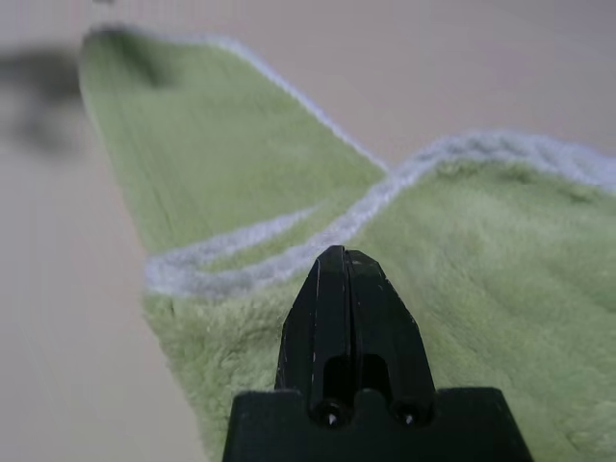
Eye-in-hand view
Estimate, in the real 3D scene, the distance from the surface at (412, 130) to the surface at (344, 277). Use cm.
Approx. 17.2 cm
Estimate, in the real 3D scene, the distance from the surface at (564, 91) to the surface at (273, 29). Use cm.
Approx. 26.2 cm
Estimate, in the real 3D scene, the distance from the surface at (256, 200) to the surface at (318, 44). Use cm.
Approx. 24.0 cm
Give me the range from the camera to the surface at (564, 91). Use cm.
Approx. 29.4 cm
